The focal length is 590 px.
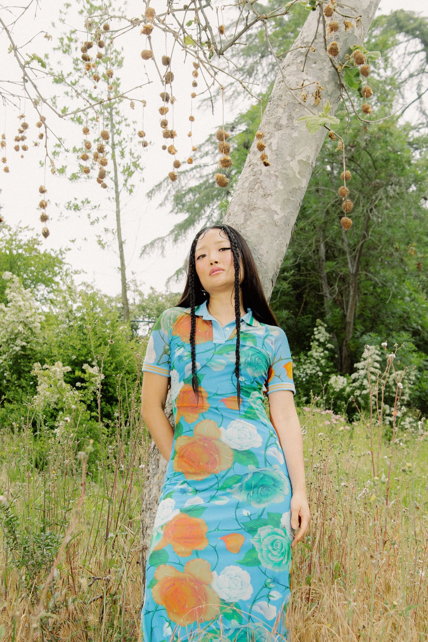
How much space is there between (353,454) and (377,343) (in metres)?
6.66

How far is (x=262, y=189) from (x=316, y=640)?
1.82 meters

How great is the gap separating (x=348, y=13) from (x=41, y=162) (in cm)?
154

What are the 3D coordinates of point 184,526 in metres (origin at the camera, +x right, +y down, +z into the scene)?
(-0.10, 0.65, 1.81)

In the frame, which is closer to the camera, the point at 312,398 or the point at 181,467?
the point at 181,467

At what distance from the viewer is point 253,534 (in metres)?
1.82

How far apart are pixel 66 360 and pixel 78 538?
4468mm

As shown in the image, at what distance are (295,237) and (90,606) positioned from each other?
34.5ft

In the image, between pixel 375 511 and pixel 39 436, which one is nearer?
pixel 375 511

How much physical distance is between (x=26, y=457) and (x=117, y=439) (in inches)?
27.5

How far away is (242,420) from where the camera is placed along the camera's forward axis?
6.60 ft

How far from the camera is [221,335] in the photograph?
2.21 meters

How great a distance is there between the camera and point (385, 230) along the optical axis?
11343 mm

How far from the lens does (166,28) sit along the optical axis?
72.6 inches

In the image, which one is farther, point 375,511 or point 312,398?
point 312,398

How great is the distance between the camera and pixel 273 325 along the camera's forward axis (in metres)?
2.35

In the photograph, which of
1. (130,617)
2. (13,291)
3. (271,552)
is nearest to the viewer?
(271,552)

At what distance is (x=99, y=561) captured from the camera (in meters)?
2.50

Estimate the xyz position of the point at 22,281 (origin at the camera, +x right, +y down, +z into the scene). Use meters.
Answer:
(-3.64, -0.72, 11.31)

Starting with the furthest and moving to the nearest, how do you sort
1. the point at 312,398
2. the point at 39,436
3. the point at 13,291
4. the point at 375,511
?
1. the point at 13,291
2. the point at 39,436
3. the point at 312,398
4. the point at 375,511

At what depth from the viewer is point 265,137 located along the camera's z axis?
273cm

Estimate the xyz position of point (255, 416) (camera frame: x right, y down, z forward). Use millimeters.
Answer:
(145, 336, 2040)

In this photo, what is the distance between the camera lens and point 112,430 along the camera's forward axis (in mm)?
5495
